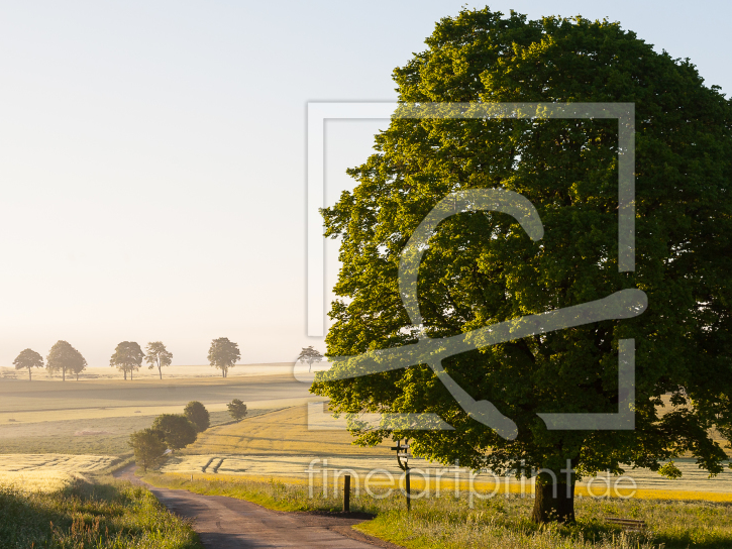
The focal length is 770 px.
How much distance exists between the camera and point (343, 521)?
1291 inches

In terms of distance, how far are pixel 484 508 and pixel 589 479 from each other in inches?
1022

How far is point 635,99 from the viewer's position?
2087cm

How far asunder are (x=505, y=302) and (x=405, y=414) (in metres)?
4.84

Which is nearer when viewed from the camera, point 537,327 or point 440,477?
point 537,327

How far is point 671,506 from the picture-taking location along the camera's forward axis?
3967cm

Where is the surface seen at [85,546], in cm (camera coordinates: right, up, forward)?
(-714, -703, 2083)

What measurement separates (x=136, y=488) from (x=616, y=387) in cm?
3708

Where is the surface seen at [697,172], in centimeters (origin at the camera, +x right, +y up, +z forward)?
(857, 268, 1923)

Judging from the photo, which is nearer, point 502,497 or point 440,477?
point 502,497

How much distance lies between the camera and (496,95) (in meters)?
21.4

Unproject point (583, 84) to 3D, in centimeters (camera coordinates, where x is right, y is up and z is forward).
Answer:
(603, 530, 2108)

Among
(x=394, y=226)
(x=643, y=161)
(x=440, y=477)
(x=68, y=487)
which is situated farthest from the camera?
(x=440, y=477)

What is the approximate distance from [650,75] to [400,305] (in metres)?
10.1

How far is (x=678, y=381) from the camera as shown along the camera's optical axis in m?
20.1

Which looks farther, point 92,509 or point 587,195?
point 92,509

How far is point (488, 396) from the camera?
21180mm

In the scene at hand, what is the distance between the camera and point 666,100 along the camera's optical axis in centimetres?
2150

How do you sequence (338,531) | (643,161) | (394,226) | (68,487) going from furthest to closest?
(68,487) → (338,531) → (394,226) → (643,161)

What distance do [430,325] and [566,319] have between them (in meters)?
5.16

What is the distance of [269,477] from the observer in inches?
2959

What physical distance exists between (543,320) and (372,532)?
11.9 m

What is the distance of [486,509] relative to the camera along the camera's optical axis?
30.7 m
